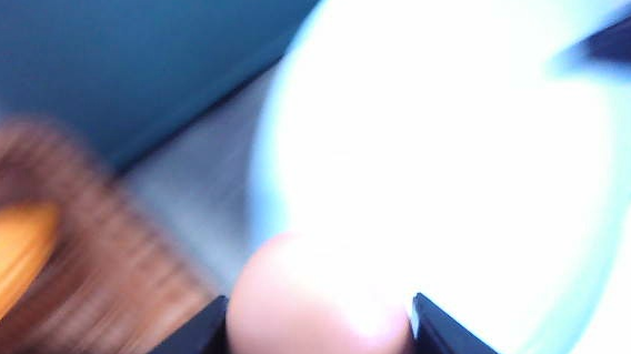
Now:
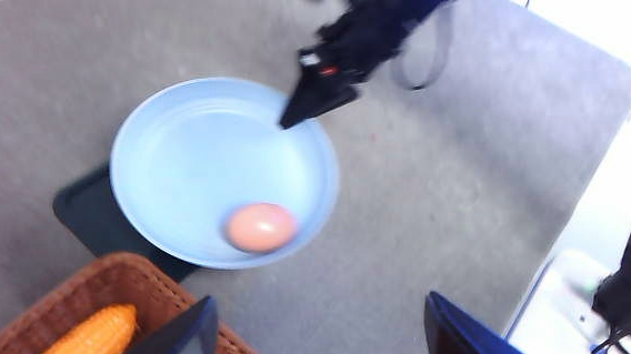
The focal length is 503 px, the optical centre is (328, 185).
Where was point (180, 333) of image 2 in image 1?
on the gripper
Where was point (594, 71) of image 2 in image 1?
out of view
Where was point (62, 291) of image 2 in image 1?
out of view
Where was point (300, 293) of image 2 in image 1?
hidden
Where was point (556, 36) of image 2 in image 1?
out of view
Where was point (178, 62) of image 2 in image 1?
out of view
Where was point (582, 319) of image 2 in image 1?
out of view
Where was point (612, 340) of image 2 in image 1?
out of view
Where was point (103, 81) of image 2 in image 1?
out of view
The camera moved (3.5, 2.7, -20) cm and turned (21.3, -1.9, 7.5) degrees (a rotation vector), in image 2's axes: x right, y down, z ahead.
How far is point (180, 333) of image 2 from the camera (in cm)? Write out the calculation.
Same point in image 1: it moves with the camera, so can't triangulate
Depth by eye ≈ 10.3 cm
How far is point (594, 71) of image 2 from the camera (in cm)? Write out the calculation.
Same point in image 1: out of view, so can't triangulate
Depth by eye ≈ 86.0 cm
